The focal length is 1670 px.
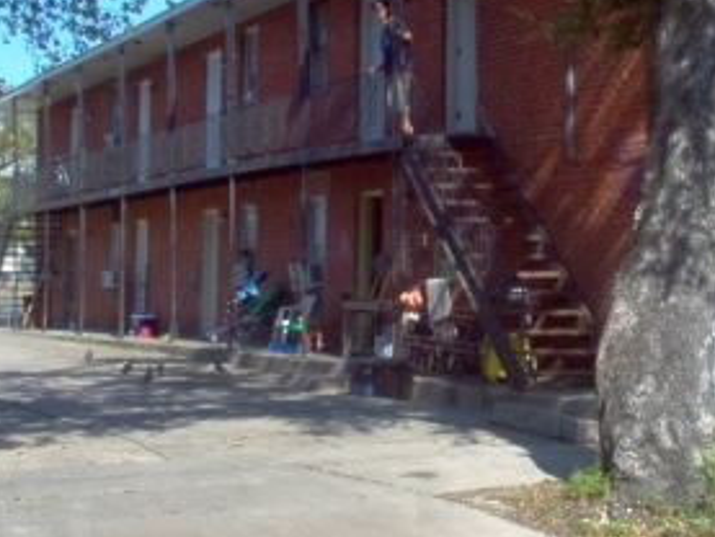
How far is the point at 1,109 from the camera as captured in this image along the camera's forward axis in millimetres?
42743

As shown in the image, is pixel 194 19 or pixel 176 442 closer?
pixel 176 442

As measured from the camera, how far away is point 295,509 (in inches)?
473

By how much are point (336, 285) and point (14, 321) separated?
17.9 meters

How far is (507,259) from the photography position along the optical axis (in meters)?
18.5

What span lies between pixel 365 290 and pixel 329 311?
4.05ft

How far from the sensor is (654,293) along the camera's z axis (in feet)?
37.0

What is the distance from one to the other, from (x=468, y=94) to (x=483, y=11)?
1222 mm

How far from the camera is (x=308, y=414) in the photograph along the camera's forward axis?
57.9ft

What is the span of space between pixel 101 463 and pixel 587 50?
7.07 meters

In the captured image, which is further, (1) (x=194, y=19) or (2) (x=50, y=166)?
(2) (x=50, y=166)

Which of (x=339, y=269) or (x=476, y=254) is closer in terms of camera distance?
(x=476, y=254)

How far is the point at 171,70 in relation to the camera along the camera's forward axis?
2774 centimetres

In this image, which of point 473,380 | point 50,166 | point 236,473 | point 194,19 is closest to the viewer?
point 236,473

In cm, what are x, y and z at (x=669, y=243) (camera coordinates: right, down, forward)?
(212, -16, 1125)

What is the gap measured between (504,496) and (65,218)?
27974mm

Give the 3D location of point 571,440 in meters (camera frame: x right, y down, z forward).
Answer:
(1.94, 1.55, 15.11)

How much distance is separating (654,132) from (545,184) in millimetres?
7465

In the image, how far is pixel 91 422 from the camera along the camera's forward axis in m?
17.3

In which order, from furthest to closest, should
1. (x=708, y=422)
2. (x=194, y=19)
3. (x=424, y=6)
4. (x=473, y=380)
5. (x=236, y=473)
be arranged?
(x=194, y=19) > (x=424, y=6) > (x=473, y=380) > (x=236, y=473) > (x=708, y=422)

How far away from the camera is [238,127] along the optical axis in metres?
25.1

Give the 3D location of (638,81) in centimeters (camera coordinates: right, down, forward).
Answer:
(289, -192, 1698)

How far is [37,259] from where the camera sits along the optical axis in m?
40.3
